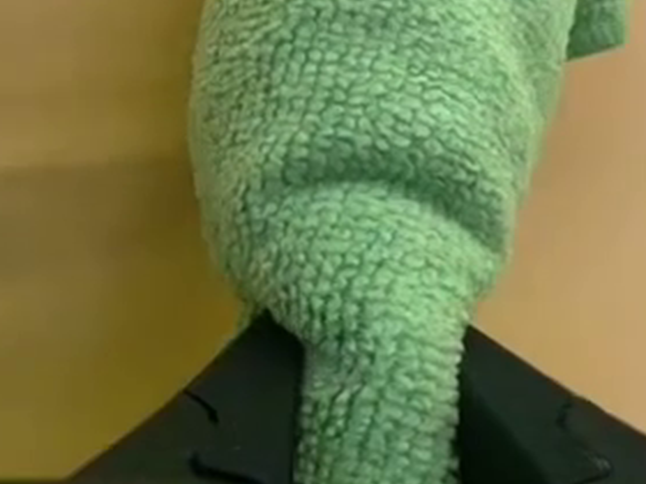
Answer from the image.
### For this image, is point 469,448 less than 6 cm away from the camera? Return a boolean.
false

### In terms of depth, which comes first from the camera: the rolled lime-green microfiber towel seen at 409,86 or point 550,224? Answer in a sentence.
Weighing the rolled lime-green microfiber towel seen at 409,86 against point 550,224 for camera distance, the nearer is the rolled lime-green microfiber towel seen at 409,86.

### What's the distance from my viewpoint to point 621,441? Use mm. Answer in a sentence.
The depth of point 621,441 is 67 mm.

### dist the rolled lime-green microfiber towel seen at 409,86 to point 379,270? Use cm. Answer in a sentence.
Measured point to point, the rolled lime-green microfiber towel seen at 409,86 and point 379,270 are 2.3 cm apart.

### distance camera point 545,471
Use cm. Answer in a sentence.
From the lens, point 545,471 is about 6.2 cm away.

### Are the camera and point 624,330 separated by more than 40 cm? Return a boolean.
false

